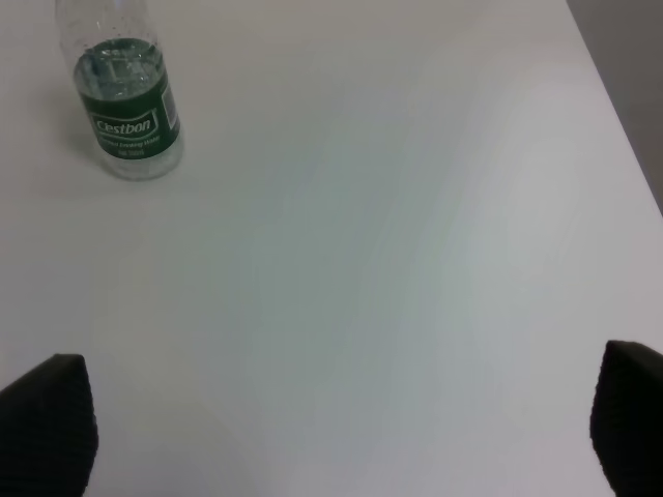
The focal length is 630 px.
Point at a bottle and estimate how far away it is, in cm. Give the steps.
Location: (125, 104)
Opposite edges: (80, 97), (166, 68)
Apparent size = sqrt((166 - 80)^2 + (97 - 68)^2) = 91 px
True size ≈ 5.4 cm
Distance = focal length * true size / apparent size = 630 * 5.4 / 91 = 37.4 cm
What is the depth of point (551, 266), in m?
0.43
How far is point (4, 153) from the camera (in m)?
0.44
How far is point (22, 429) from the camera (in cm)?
9.4
